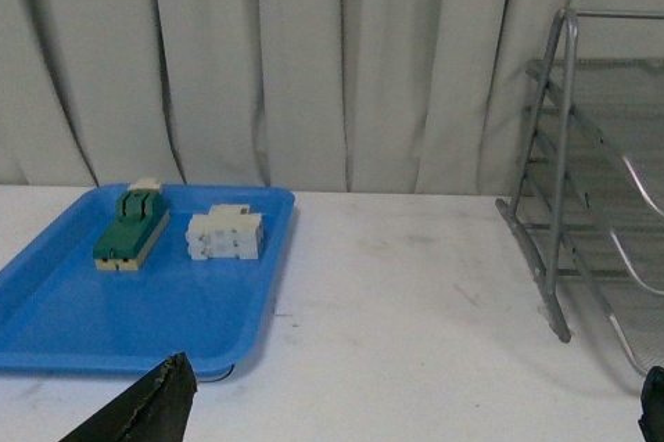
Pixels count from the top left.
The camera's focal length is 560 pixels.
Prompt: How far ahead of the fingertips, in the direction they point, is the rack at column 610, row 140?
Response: About 31.7 centimeters.

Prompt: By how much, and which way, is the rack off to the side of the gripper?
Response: Right by 17.9 centimeters.

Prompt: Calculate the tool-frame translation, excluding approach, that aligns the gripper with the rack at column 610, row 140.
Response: Right by 17.9 centimeters, then down by 6.8 centimeters.

